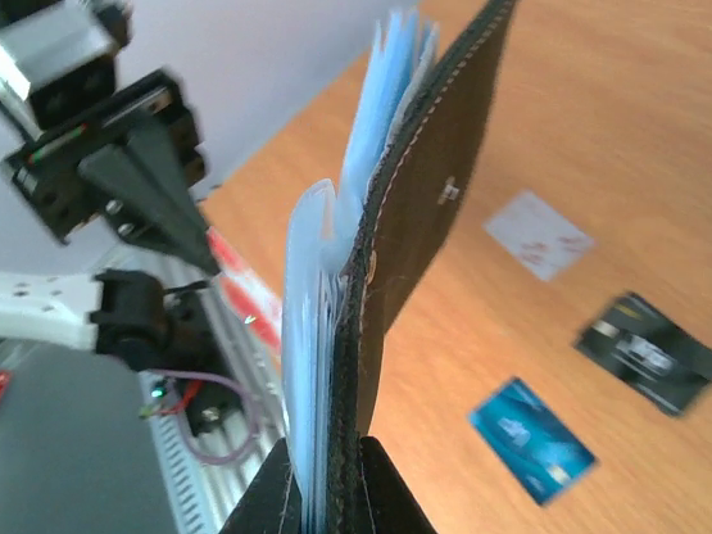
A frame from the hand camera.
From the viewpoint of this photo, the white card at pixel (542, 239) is 448 mm away.
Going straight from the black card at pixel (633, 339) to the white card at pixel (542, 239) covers 116 mm.
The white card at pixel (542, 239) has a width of 54 mm.
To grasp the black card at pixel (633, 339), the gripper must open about 56 mm.
